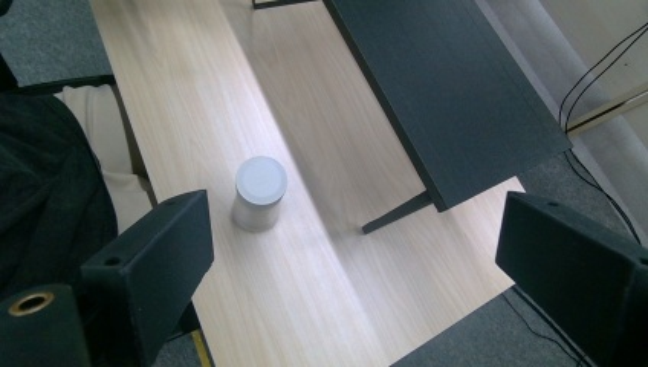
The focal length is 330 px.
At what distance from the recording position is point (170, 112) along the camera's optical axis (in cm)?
55.5

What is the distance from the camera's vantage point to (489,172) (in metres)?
0.356

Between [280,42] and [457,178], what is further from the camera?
[280,42]

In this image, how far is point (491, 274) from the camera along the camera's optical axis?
0.610 meters

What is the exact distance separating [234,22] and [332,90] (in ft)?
0.778

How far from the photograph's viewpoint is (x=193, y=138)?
550 millimetres

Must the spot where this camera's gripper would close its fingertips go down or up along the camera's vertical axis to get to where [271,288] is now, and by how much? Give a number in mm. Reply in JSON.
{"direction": "down", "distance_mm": 153}

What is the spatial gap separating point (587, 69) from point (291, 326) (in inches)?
71.13

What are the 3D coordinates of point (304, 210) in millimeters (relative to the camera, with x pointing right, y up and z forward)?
(-31, -45, 559)

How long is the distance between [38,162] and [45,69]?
1053mm

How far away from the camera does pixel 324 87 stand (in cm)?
65.8

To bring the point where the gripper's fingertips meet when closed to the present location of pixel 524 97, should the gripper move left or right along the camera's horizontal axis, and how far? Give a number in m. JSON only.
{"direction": "right", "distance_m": 0.240}

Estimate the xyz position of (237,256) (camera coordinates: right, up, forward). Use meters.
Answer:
(-0.131, -0.111, 0.507)

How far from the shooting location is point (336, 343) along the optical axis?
0.501 m

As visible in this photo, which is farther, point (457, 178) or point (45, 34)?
point (45, 34)

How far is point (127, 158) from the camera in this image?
57.9 centimetres

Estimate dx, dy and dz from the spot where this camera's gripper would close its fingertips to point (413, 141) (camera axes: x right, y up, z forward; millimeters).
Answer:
(84, 50, 230)

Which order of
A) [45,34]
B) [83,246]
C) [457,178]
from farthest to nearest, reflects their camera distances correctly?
1. [45,34]
2. [83,246]
3. [457,178]

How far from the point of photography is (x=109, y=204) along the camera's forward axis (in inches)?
20.97

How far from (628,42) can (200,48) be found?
1.711 meters

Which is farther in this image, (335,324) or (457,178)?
(335,324)

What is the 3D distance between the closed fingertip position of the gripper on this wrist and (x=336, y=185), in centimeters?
48.1

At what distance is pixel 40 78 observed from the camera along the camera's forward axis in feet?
4.040

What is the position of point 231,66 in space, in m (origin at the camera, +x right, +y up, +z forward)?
(-0.170, 0.216, 0.614)

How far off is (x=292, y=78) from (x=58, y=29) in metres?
1.257

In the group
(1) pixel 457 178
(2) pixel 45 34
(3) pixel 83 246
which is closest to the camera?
(1) pixel 457 178
